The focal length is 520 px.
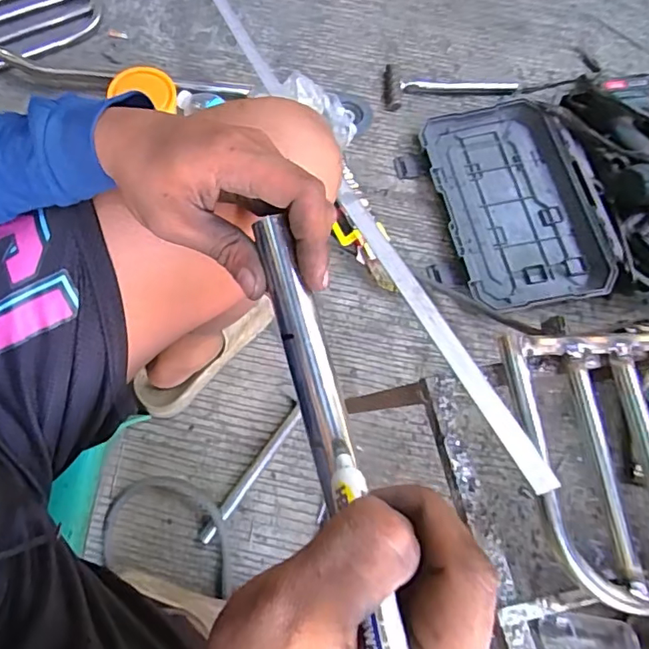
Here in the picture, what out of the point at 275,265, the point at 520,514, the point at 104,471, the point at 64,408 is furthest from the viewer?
the point at 520,514

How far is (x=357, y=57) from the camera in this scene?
1.016m

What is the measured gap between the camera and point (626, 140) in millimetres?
981

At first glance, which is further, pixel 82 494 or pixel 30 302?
pixel 82 494

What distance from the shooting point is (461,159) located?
0.977m

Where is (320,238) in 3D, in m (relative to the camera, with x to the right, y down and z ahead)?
(-0.005, -0.042, 0.246)

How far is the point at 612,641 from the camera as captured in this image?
31.91 inches

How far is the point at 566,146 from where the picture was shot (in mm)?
950

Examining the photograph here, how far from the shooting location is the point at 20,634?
12.49 inches

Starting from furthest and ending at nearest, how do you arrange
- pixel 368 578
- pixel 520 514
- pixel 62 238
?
pixel 520 514, pixel 62 238, pixel 368 578

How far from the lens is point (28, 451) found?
1.198 feet

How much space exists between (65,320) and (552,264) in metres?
0.820

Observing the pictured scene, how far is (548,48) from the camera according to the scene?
110.6cm

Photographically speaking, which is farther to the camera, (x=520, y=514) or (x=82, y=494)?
(x=520, y=514)

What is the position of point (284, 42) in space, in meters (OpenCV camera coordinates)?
(-0.085, -0.576, 0.992)

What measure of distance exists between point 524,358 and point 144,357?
0.370 m

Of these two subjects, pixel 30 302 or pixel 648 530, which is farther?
pixel 648 530

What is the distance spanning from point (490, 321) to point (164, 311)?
0.660 m

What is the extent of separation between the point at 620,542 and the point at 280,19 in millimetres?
998

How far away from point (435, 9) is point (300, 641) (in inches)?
47.69

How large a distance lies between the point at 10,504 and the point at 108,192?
0.732ft

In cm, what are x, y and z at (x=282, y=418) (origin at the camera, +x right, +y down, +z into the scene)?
(-7.3, 13.4, 81.3)

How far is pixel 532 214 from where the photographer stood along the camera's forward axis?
95.4 centimetres
